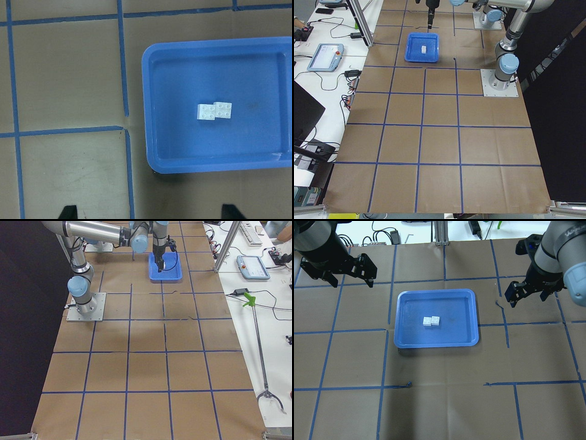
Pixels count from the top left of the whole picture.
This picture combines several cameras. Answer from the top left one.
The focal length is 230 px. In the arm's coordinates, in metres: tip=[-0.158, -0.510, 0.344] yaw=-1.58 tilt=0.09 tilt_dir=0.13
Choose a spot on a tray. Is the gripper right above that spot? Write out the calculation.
Tray: at (148, 101)
Where the gripper would land: (140, 145)
Gap right in the image: about 0.016 m
Gap up in the image: about 0.094 m
Image right, in the arm's axes = (cos(yaw), sin(yaw)) = (cos(-1.58), sin(-1.58)) = (-0.009, -1.000)
Image up, in the arm's axes = (-sin(yaw), cos(yaw)) = (1.000, -0.009)
Move = gap right * image right + gap up * image up = 0.016 * (-0.009, -1.000) + 0.094 * (1.000, -0.009) = (0.094, -0.017) m
Goal = tip + move = (-0.158, -0.510) + (0.094, -0.017) = (-0.064, -0.527) m
Length of the move = sqrt(0.094^2 + (-0.017)^2) = 0.096 m
Lined up (within 0.02 m)? 0.096 >= 0.02, so no
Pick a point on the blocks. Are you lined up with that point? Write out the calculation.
Blocks: at (214, 111)
Where the gripper would land: (140, 145)
Gap right in the image: about 0.156 m
Gap up in the image: about 0.072 m
Image right, in the arm's axes = (cos(yaw), sin(yaw)) = (cos(-1.58), sin(-1.58)) = (-0.009, -1.000)
Image up, in the arm's axes = (-sin(yaw), cos(yaw)) = (1.000, -0.009)
Move = gap right * image right + gap up * image up = 0.156 * (-0.009, -1.000) + 0.072 * (1.000, -0.009) = (0.071, -0.157) m
Goal = tip + move = (-0.158, -0.510) + (0.071, -0.157) = (-0.087, -0.667) m
Length of the move = sqrt(0.071^2 + (-0.157)^2) = 0.172 m
Lined up (within 0.02 m)? 0.172 >= 0.02, so no
